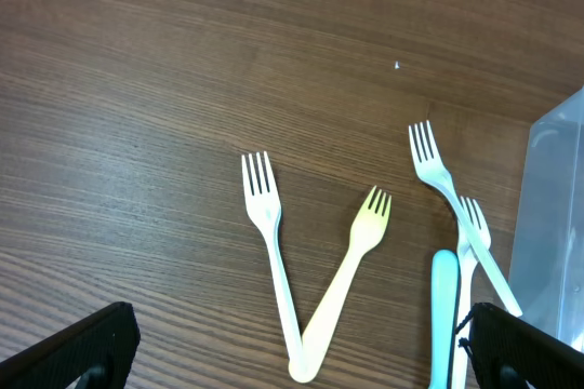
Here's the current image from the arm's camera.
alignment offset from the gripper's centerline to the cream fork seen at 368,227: 4.9cm to the right, 7.2cm down.
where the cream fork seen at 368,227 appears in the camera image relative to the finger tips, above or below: Above.
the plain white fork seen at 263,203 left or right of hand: Left.
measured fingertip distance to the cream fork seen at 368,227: 18.7cm.
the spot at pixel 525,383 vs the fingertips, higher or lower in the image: Lower.
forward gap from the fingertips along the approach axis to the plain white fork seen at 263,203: 17.3cm.
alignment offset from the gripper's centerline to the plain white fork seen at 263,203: 3.2cm to the left, 5.4cm down.
